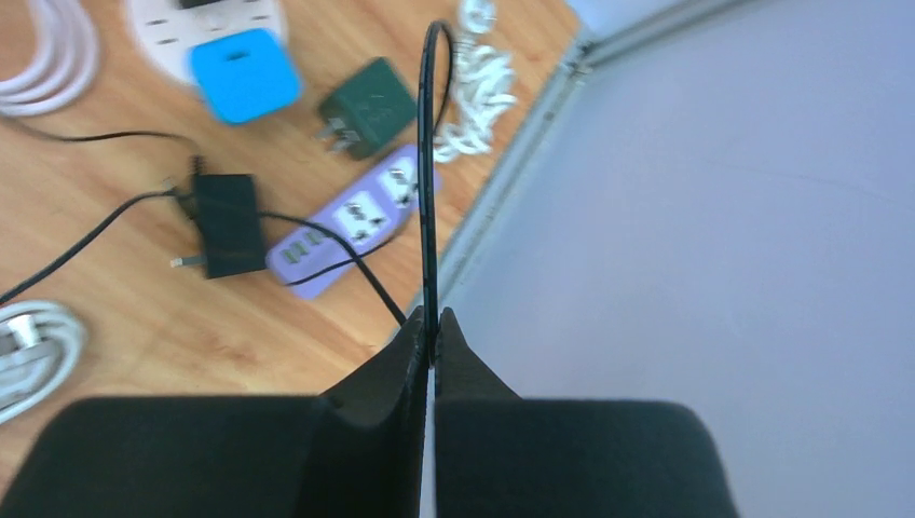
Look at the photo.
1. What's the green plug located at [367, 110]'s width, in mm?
I'd estimate 69mm.
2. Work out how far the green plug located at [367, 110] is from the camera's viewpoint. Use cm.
35.7cm, roughly.
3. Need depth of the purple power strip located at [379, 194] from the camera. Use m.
The depth is 0.388m.
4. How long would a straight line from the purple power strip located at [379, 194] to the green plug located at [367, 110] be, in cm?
It's about 6.8cm.
